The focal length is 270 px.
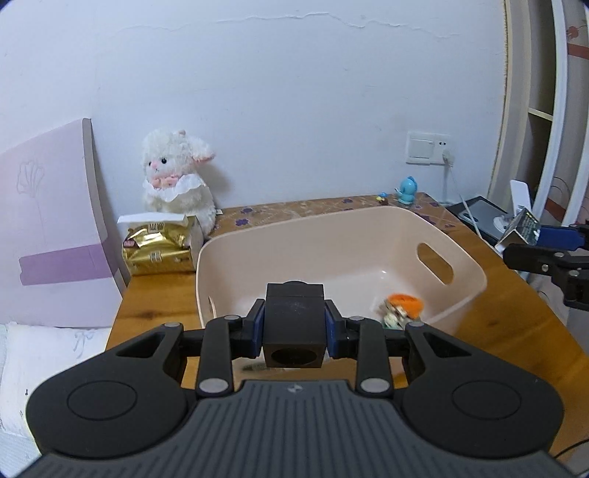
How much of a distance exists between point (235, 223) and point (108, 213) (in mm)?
354

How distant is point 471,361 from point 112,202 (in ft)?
2.476

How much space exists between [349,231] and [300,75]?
0.386 meters

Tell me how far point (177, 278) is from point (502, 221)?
85.4cm

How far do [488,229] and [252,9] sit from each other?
81.2 cm

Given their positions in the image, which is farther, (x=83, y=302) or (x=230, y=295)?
(x=83, y=302)

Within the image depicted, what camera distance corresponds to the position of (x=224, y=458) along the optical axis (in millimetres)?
37

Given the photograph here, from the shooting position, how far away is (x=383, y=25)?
485 mm

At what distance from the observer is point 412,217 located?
0.374 m

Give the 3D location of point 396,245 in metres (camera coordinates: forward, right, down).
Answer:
(0.409, 0.157, 0.009)

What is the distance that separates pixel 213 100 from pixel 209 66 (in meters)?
0.081

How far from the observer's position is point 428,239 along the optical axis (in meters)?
0.350

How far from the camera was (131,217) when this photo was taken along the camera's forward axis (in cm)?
41.7

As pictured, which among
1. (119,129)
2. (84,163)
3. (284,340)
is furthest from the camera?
(119,129)

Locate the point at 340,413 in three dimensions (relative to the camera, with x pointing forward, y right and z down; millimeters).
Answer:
(51, 10, 38)

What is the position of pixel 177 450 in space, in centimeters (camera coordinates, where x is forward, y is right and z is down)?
(3.7, -2.2, 4.0)

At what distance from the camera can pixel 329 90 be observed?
56.2 cm

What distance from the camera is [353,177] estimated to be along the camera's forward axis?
691mm

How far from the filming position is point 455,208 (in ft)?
2.404

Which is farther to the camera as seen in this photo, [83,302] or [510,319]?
[83,302]

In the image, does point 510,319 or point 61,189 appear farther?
point 61,189

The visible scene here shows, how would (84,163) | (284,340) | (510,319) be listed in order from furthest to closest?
(84,163) > (510,319) > (284,340)

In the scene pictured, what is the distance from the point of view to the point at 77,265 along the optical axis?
533 millimetres
